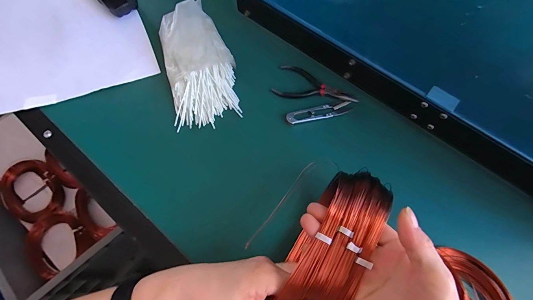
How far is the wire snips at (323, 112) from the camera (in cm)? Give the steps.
Opposite edges: (285, 119), (351, 107)
Real size parallel to the image plane ≈ 9.8 cm
Size in pixels = √((351 - 285)² + (119 - 107)²) = 67 px
Focal length ≈ 280 px
Distance from the camera = focal length · real size / size in pixels = 280 · 9.8 / 67 = 41.0 cm
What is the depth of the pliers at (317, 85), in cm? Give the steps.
Opposite edges: (270, 90), (359, 101)
Real size parallel to the image plane ≈ 13.7 cm
Size in pixels = √((359 - 270)² + (101 - 90)²) = 90 px
Distance from the camera = focal length · real size / size in pixels = 280 · 13.7 / 90 = 42.6 cm
